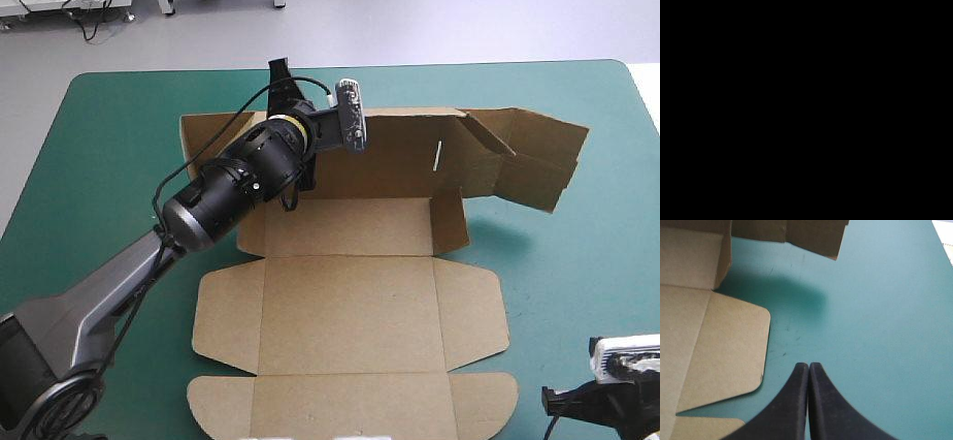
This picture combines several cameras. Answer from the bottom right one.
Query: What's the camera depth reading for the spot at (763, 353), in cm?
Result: The spot at (763, 353) sits about 30 centimeters away.
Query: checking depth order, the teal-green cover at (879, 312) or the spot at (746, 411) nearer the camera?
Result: Going with the spot at (746, 411).
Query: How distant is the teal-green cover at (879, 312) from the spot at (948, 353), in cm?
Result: Roughly 11 centimeters.
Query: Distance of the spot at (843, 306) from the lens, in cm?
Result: Depth: 36 centimeters.
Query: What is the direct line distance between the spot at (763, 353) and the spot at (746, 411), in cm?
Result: Best guess: 7 centimeters.
